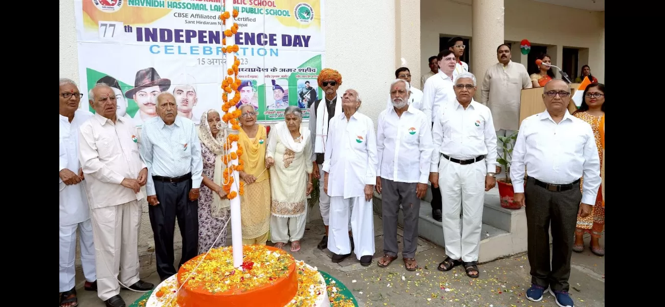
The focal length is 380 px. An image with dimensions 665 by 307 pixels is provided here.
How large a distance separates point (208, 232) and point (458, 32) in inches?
306

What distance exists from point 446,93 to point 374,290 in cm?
267

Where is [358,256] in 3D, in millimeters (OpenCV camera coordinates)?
(291, 1162, 4254)

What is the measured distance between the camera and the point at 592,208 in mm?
3221

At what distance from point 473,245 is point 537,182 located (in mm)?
1017

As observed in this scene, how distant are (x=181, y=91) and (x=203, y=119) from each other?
93cm

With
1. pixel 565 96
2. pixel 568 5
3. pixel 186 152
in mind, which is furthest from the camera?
pixel 568 5

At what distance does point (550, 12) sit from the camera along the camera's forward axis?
10.7 meters

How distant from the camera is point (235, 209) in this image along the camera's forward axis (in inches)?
102

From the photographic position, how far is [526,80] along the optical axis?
19.1 ft

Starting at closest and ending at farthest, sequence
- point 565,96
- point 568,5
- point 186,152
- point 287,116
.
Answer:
point 565,96, point 186,152, point 287,116, point 568,5

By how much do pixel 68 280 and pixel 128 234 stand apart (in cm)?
66

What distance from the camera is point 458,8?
919 centimetres

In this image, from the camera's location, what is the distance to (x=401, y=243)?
4.87 meters

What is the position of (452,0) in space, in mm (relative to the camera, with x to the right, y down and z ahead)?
(2880, -3663, 9023)

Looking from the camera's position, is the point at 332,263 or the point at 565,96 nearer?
the point at 565,96

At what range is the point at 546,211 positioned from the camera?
3.24 metres

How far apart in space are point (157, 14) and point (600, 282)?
18.6ft

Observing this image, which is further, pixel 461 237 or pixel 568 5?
pixel 568 5

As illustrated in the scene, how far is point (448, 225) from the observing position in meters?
4.00

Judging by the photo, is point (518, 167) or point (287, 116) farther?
point (287, 116)

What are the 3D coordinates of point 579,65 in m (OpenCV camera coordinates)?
(7.85, -2.79, 11.98)

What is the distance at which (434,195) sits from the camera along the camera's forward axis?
15.9 feet
